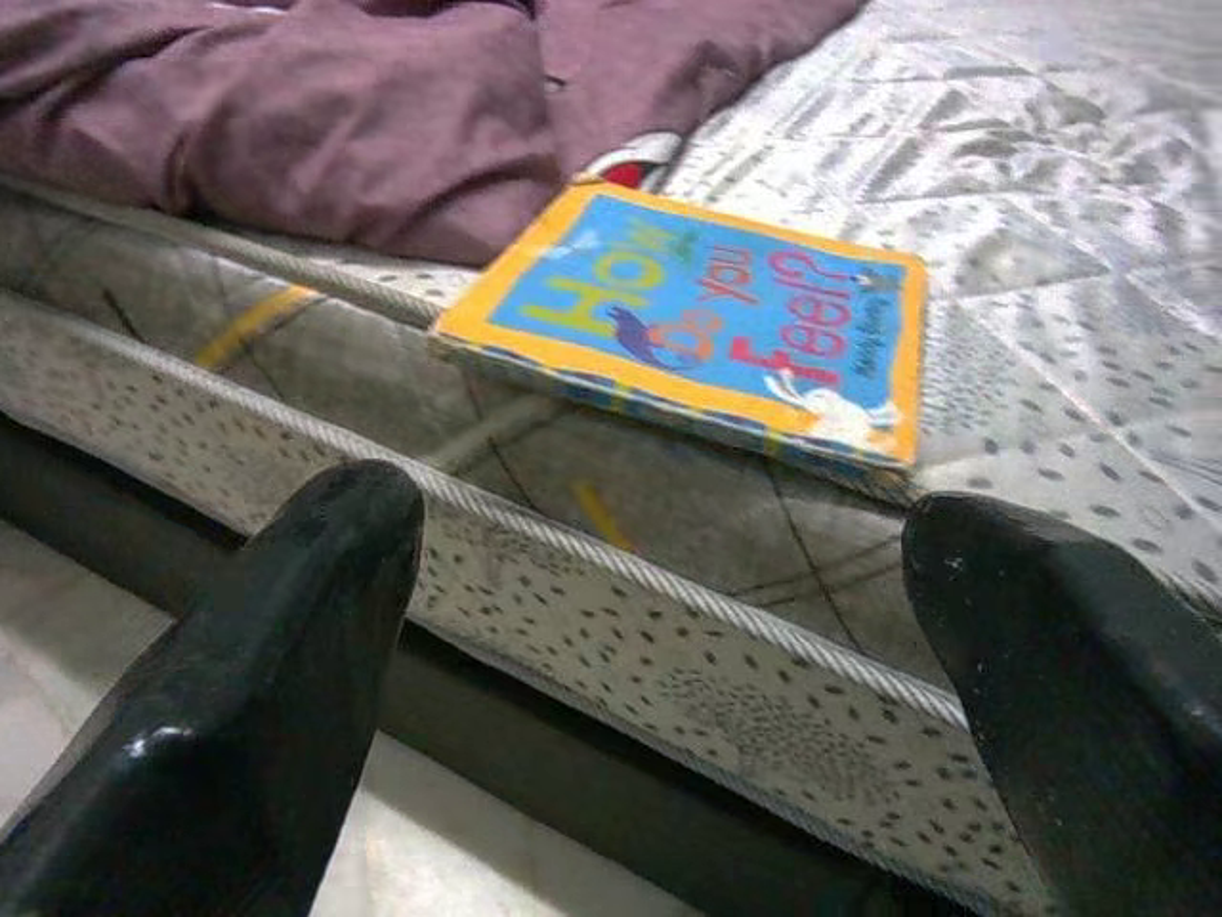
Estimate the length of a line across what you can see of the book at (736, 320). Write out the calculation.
Physical size ≈ 19.5 cm
Opposite edges: (500, 256), (922, 372)
Size in the image = √((922 − 500)² + (372 − 256)²) = 438 px
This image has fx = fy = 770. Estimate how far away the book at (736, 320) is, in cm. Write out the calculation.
Depth = focal length × physical size / size in the image = 770 × 19.5 / 438 = 34.3 cm
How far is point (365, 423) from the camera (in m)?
0.38
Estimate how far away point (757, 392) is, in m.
0.30
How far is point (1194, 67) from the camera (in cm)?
67.2
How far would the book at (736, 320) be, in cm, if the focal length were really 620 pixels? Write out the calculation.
Depth = focal length × physical size / size in the image = 620 × 19.5 / 438 = 27.6 cm
